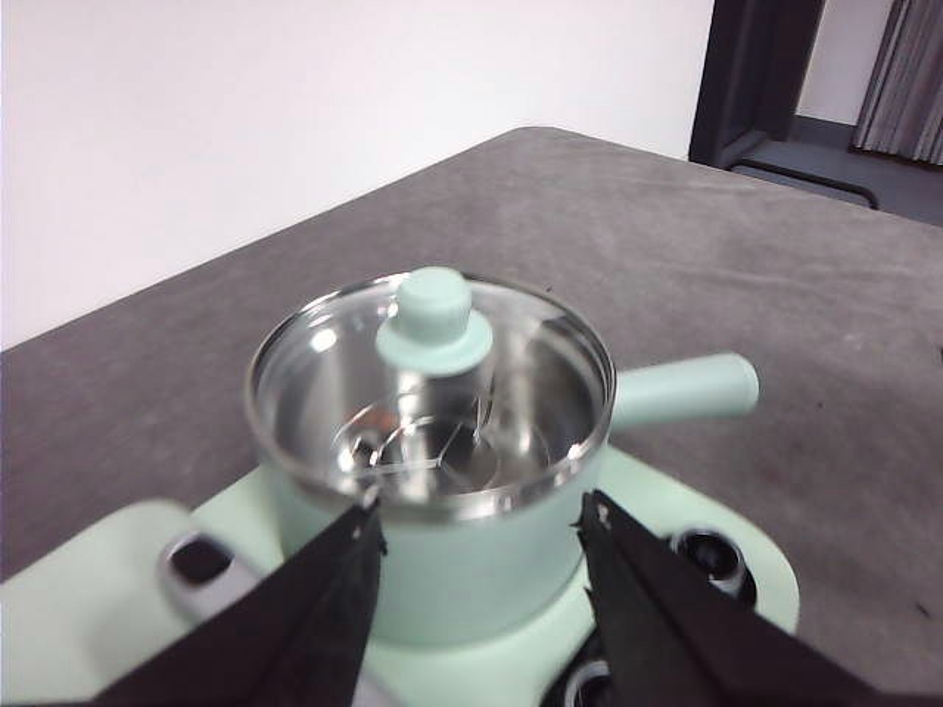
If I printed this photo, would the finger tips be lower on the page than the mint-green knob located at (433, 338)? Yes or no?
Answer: Yes
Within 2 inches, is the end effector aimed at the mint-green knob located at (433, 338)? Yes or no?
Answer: Yes
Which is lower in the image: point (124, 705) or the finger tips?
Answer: Point (124, 705)
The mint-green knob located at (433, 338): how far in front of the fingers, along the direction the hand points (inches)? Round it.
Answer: 6 inches
